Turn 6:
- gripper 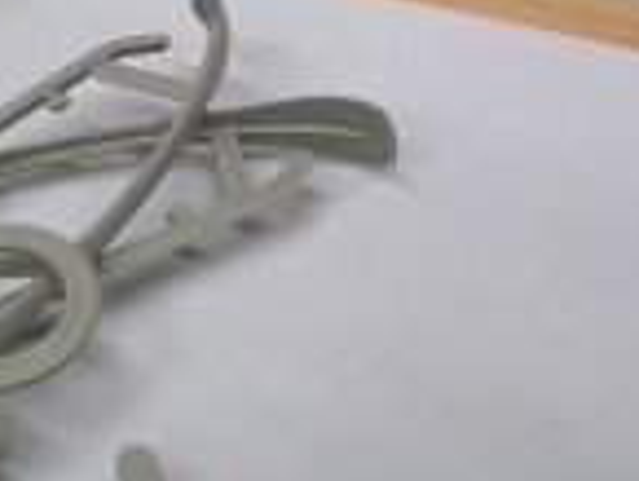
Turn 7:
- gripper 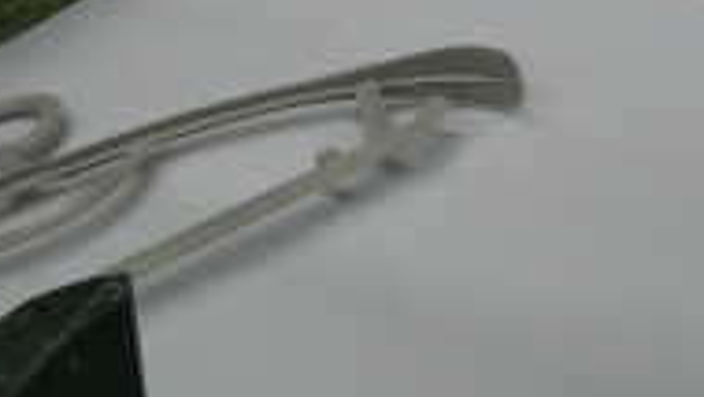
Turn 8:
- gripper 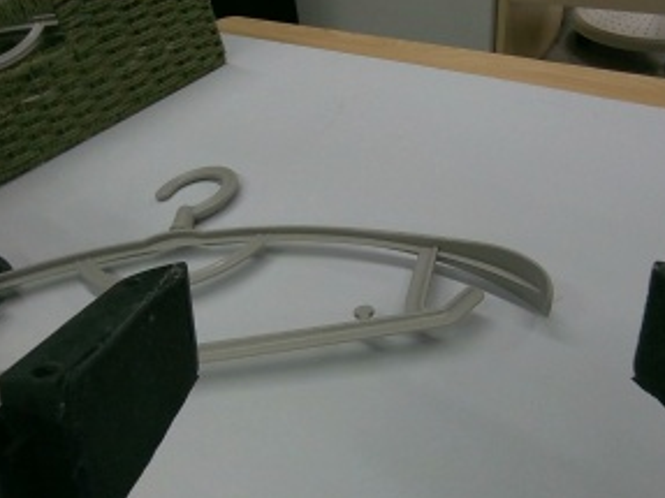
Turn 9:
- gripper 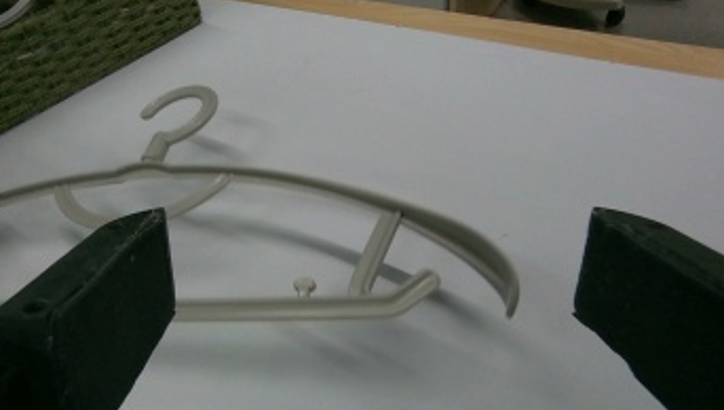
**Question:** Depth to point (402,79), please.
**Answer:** 393 millimetres

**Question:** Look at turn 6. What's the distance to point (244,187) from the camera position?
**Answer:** 362 millimetres

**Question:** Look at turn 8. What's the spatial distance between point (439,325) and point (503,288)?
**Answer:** 44 millimetres

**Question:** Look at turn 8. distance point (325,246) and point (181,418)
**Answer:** 125 millimetres

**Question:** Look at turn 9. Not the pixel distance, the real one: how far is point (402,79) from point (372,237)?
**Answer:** 178 millimetres

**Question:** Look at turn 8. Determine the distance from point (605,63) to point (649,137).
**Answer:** 1563 millimetres

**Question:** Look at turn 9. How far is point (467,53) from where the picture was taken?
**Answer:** 414 millimetres

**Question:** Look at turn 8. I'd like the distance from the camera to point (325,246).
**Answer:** 309 millimetres

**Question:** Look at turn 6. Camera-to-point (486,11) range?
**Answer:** 505 millimetres

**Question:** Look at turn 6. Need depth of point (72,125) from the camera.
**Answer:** 419 millimetres

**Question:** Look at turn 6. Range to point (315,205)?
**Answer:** 373 millimetres

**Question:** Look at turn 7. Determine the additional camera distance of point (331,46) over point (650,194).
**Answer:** 131 millimetres

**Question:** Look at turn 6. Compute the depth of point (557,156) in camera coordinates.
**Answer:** 390 millimetres

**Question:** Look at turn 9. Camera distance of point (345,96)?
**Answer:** 383 millimetres

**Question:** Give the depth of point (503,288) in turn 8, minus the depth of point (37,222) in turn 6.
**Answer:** -107 millimetres

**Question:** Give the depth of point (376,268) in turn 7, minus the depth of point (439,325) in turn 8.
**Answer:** 48 millimetres

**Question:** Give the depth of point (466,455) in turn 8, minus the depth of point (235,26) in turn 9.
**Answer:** -307 millimetres

